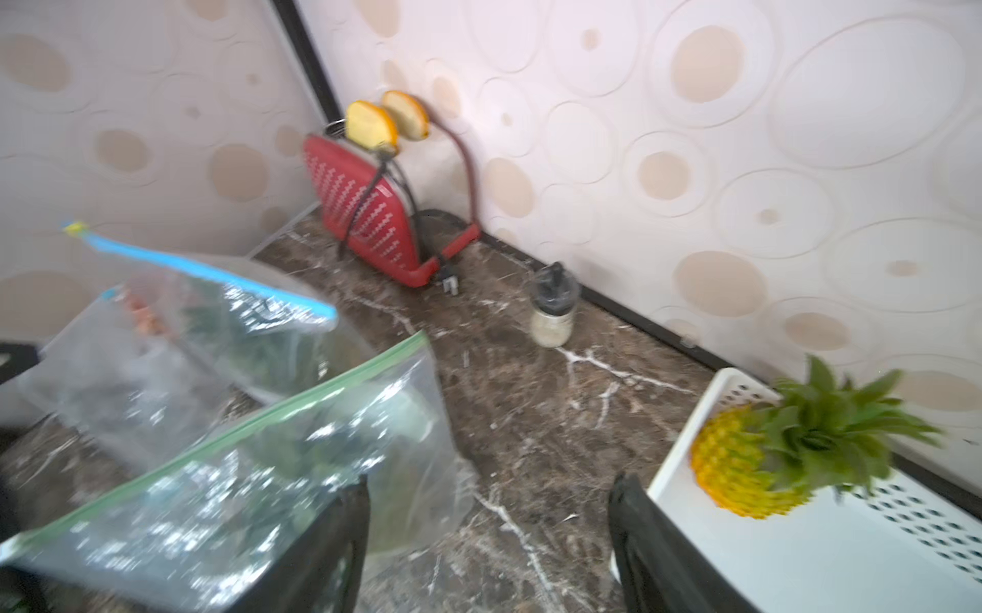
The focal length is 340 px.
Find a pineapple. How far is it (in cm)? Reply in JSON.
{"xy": [768, 452], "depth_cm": 30.3}
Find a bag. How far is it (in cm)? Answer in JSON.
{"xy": [179, 539], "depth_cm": 21.5}
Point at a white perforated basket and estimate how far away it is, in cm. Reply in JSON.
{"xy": [891, 552], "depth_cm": 36.4}
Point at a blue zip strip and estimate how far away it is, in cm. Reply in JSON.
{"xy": [169, 260], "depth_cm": 26.2}
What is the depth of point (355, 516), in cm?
8.6
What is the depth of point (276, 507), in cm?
21.6
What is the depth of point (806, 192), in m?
0.324
